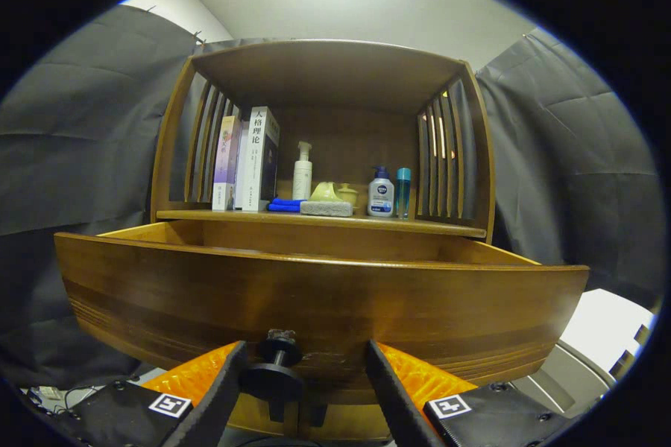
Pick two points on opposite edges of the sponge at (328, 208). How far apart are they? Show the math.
Actual size ≈ 7.5 cm
Opposite edges: (300, 208), (351, 208)
Size in the image = 351 − 300 = 51 px
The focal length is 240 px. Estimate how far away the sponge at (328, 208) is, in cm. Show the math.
Distance = focal length × actual size ÷ size in the image = 240 × 7.5 ÷ 51 = 35.3 cm
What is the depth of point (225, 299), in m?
0.141
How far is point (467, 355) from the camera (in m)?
0.142
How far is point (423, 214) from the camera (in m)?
0.612
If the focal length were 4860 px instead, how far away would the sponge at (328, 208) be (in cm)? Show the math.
Distance = focal length × actual size ÷ size in the image = 4860 × 7.5 ÷ 51 = 714.7 cm
